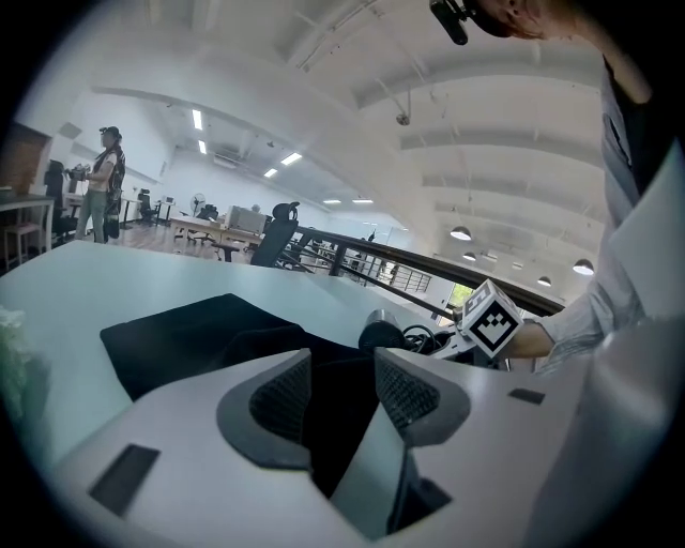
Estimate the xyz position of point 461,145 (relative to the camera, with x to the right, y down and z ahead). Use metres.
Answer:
(2.315, -2.495, 2.217)

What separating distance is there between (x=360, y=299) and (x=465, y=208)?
558.1 centimetres

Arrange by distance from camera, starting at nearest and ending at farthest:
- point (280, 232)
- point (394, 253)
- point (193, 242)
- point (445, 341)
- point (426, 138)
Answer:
point (445, 341) < point (394, 253) < point (280, 232) < point (426, 138) < point (193, 242)

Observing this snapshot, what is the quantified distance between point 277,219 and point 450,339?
1.407 meters

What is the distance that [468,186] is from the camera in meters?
3.319

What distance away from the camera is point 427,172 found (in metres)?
3.702

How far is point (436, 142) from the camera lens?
8.297 ft

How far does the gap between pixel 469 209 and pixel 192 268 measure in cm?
604.9

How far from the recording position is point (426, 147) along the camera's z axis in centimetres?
277.4

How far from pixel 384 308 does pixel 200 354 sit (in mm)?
572

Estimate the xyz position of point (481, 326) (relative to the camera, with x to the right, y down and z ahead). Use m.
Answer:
(0.181, 0.071, 0.168)

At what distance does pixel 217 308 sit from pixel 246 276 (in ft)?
0.762

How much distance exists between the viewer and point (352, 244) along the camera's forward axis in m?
1.177

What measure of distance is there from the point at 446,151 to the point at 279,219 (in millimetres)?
3877

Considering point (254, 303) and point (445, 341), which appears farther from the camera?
point (254, 303)

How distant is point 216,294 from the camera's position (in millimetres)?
294

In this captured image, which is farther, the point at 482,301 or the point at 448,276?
the point at 448,276

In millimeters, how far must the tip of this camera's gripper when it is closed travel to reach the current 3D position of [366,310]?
425

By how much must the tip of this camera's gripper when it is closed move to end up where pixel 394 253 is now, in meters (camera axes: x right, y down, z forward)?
(0.292, -0.169, 0.800)

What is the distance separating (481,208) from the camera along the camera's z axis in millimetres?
3733

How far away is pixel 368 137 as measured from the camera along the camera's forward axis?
8.744 ft

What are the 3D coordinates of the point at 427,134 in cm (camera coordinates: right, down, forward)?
(175.7, -287.9, 250.4)

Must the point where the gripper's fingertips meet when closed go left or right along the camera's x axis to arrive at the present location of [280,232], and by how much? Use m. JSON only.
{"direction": "left", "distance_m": 0.473}

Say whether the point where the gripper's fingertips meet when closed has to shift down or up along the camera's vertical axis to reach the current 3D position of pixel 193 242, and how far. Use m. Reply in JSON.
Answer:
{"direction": "up", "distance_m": 0.843}

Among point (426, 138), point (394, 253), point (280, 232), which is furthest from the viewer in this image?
point (426, 138)

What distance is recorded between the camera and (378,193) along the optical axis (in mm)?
3341
